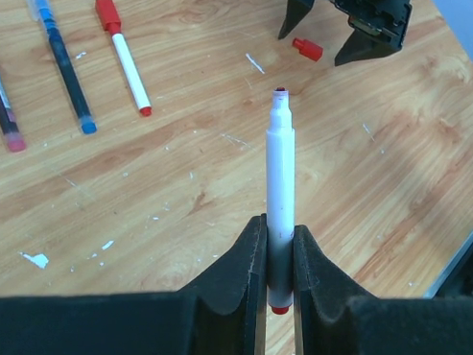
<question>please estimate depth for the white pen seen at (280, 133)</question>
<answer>About 11 cm.</answer>
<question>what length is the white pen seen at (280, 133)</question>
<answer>About 8 cm.</answer>
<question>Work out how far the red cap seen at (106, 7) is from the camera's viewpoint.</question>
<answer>About 30 cm.</answer>
